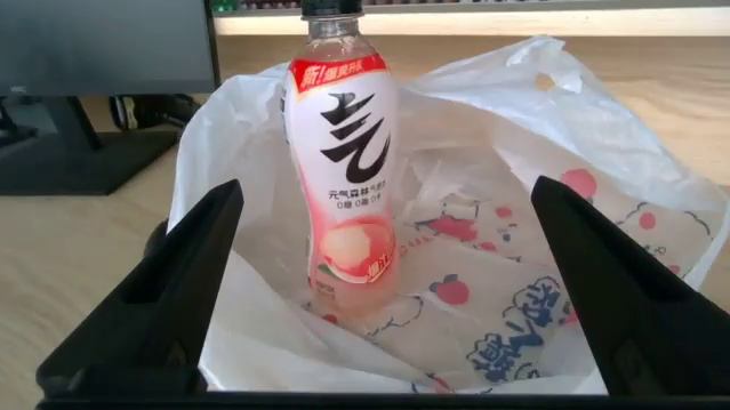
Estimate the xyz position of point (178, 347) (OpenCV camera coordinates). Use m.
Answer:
(-0.038, 0.030, 0.076)

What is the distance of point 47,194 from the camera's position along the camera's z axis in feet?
1.45

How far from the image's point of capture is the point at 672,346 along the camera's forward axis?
0.216 feet

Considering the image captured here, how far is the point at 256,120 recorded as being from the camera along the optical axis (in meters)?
0.25

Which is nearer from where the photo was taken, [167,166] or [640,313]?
[640,313]

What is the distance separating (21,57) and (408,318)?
56.8cm

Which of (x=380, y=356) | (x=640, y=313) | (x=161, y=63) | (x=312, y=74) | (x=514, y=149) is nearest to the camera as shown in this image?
(x=640, y=313)

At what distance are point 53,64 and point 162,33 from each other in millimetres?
166

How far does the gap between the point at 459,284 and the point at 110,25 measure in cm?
47.2

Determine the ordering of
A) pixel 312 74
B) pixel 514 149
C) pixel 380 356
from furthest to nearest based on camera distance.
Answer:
pixel 514 149
pixel 380 356
pixel 312 74

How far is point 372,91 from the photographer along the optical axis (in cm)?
17.2

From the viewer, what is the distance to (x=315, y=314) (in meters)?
0.25

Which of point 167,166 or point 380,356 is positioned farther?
point 167,166

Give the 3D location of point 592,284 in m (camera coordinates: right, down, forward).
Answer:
(0.056, 0.020, 0.091)

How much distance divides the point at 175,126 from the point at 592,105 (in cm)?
58.0

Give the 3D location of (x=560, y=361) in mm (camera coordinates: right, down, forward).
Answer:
(105, 84, 200)

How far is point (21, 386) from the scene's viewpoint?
220 millimetres

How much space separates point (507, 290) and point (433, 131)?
5.46 inches

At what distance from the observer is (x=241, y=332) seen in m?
0.19

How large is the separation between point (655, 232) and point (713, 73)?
0.22m

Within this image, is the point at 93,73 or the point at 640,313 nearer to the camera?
the point at 640,313

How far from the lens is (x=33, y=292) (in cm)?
29.2

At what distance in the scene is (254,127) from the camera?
25.1 cm
